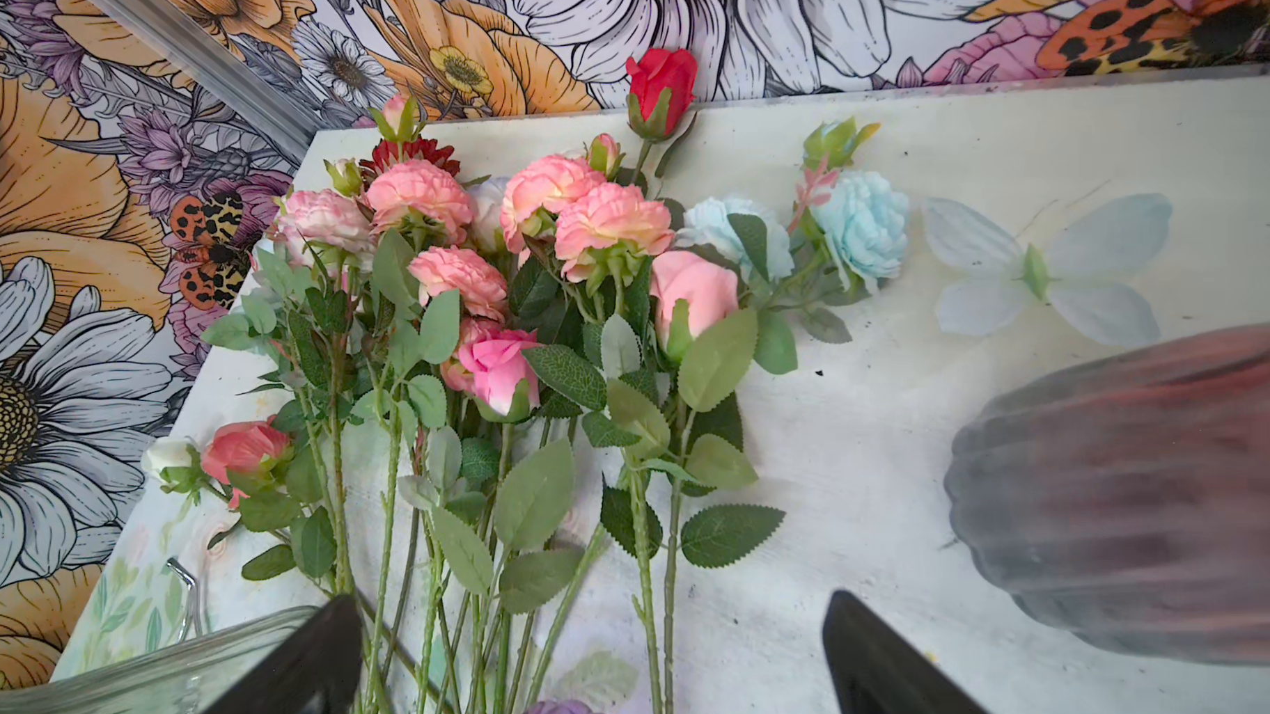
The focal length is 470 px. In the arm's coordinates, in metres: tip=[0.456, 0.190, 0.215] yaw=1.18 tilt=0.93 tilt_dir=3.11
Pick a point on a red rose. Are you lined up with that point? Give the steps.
Red rose: pixel (661, 86)
Going straight down, the gripper lands at: (743, 573)
Gap right in the picture ≈ -0.020 m
Gap up in the picture ≈ 0.313 m
Picture right, in the arm's axes = (cos(yaw), sin(yaw)) = (cos(1.18), sin(1.18)) = (0.381, 0.925)
Picture up, in the arm's axes = (-sin(yaw), cos(yaw)) = (-0.925, 0.381)
Move = gap right × picture right + gap up × picture up = -0.020 × (0.381, 0.925) + 0.313 × (-0.925, 0.381) = (-0.297, 0.101) m
New position = tip + move = (0.456, 0.190) + (-0.297, 0.101) = (0.159, 0.291) m
Length of the move = √((-0.297)² + 0.101²) = 0.314 m
Lined up (within 0.02 m)? 0.314 ≥ 0.02, so no
